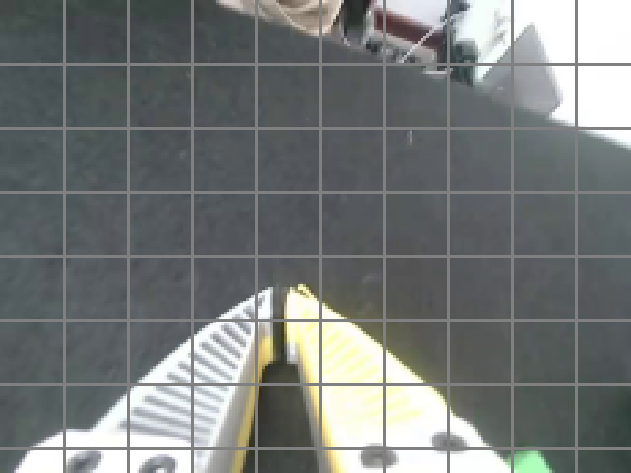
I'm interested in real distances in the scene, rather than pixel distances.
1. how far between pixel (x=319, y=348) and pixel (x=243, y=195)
67 mm
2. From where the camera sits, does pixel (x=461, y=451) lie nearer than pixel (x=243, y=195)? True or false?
true
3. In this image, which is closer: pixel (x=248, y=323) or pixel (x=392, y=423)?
pixel (x=392, y=423)
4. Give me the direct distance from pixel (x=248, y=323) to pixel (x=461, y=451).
56 mm
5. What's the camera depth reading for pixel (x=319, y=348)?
104 mm
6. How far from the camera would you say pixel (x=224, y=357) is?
98 mm
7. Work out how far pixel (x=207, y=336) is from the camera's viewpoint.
103 mm
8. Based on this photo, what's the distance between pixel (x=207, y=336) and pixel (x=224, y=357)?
8 mm
